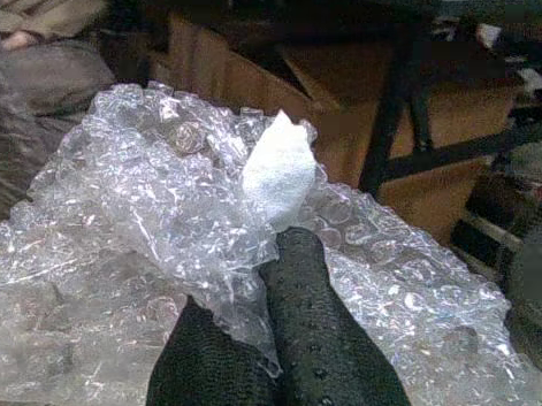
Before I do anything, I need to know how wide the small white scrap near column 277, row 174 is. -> about 0.013 m
